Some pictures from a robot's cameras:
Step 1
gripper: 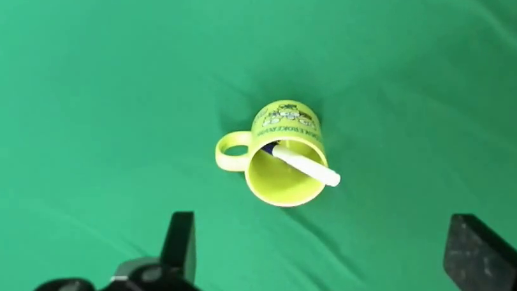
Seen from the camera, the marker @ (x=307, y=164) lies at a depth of 489 mm.
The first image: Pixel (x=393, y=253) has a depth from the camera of 652 mm.
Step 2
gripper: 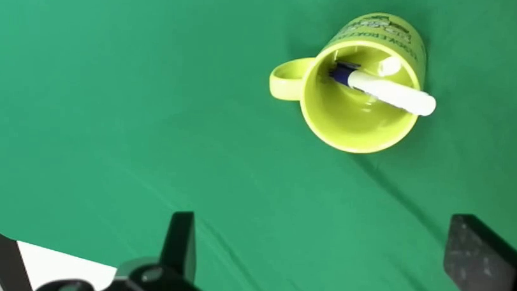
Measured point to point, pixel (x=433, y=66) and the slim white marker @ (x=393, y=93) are 100 mm apart.
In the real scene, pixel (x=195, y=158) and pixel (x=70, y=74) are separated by 182 mm, point to point.
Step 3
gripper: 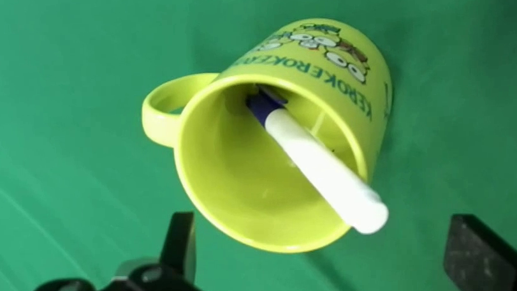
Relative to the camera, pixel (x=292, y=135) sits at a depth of 218 mm.
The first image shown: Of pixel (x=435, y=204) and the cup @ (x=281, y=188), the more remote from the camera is pixel (x=435, y=204).
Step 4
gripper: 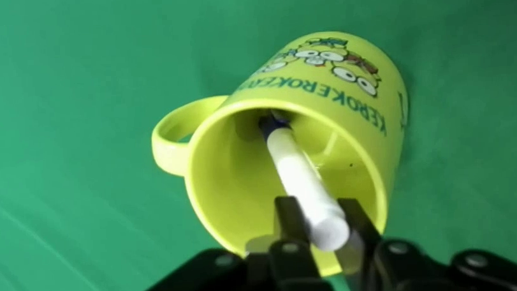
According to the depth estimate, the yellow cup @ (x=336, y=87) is 190 mm from the camera.
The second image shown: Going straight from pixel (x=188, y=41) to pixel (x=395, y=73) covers 210 mm.
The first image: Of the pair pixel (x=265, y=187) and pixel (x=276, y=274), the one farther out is pixel (x=276, y=274).
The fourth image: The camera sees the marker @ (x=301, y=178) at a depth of 178 mm.
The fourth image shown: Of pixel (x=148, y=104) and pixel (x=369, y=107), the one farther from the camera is pixel (x=148, y=104).
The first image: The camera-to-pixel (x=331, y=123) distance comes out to 565 mm.
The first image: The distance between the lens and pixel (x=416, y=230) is 632 mm.
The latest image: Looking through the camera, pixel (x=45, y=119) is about 356 mm away.
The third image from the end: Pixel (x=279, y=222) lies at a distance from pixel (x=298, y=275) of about 80 mm.
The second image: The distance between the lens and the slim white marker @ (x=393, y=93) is 336 mm.
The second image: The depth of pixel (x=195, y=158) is 544 mm.
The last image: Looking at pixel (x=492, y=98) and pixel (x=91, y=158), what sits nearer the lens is pixel (x=492, y=98).
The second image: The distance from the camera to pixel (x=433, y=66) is 413 mm.
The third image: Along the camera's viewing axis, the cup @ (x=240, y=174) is 249 mm out.
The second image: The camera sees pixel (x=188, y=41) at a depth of 483 mm.
